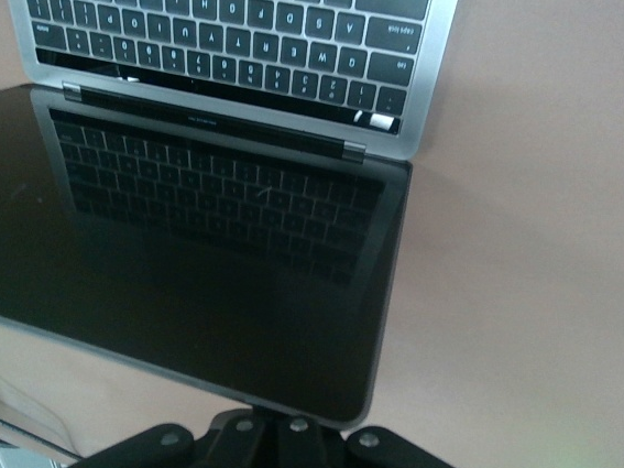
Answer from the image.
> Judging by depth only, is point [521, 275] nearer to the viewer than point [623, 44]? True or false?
false
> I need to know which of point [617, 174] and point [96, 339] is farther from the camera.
point [617, 174]
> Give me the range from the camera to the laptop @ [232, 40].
roughly 10.8 inches
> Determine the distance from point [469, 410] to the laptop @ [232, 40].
roughly 14.3 inches
